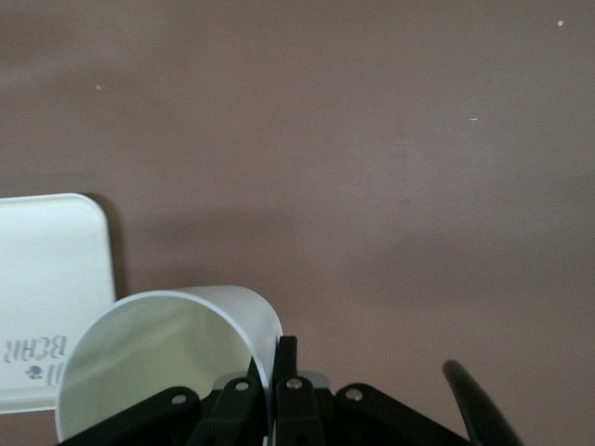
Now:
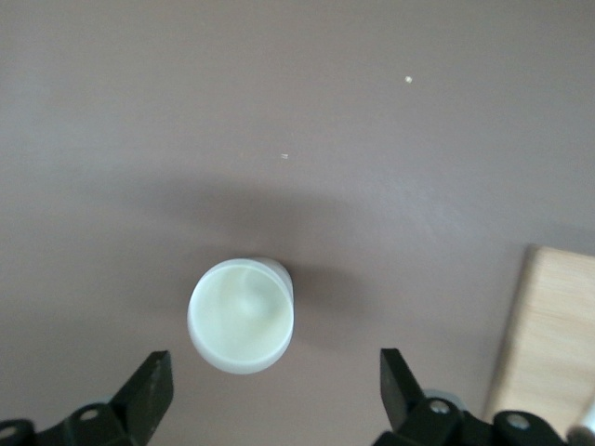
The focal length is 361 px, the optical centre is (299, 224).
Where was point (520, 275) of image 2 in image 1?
out of view
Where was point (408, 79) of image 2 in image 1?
[560, 23]
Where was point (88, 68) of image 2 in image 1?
[274, 93]
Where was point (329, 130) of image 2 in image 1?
[508, 88]
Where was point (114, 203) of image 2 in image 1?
[334, 210]
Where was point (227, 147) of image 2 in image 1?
[424, 128]
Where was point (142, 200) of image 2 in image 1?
[360, 198]
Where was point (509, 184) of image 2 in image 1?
out of view
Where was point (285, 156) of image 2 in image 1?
[475, 120]
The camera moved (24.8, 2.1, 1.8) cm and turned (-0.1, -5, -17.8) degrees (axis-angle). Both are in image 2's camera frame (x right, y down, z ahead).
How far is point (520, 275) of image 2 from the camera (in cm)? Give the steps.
Match in image 1: out of view, so can't triangulate
Depth ≈ 31.2 cm
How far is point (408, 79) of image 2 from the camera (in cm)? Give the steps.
Match in image 1: (560, 23)
Lens distortion: small
With the camera's turn undone = (560, 23) rotated by (0.1, 5, 17.8) degrees = (666, 108)
Parallax in x = 666 - 408 = 258 px
Pixels from centre = 666 - 299 = 367 px
Depth = (focal length * move right - pixels from centre * move ahead) / parallax = (361 * 24.8 - 367 * 1.8) / 258 = (8952.8 - 660.6) / 258 = 8292.2 / 258 = 32.1 cm
